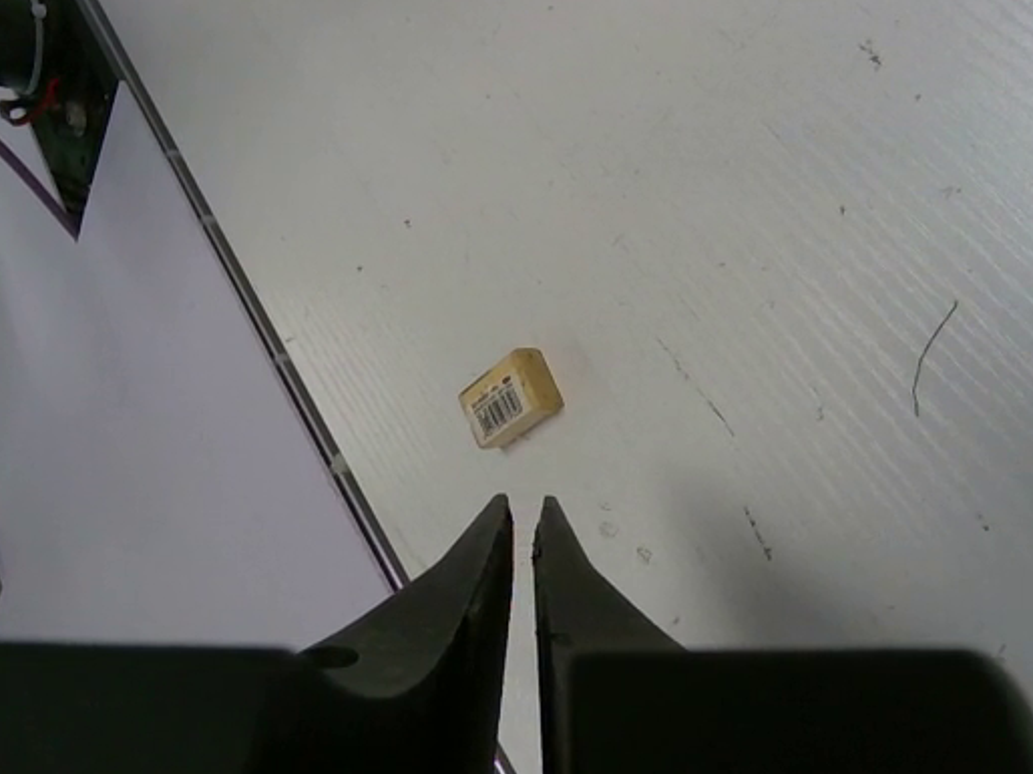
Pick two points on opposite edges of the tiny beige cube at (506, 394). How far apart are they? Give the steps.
True span ≈ 2.5 cm
Edges: (489, 368), (530, 430)
Apparent span = √((530 − 489)² + (430 − 368)²) = 74 px
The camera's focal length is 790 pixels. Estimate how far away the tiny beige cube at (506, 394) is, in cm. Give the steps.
Depth = focal length × true span ÷ apparent span = 790 × 2.5 ÷ 74 = 26.7 cm
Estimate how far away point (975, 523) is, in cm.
18.4
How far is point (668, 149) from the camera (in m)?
0.227
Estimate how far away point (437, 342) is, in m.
0.300
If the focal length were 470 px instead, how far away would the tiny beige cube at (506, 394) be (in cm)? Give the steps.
Depth = focal length × true span ÷ apparent span = 470 × 2.5 ÷ 74 = 15.9 cm
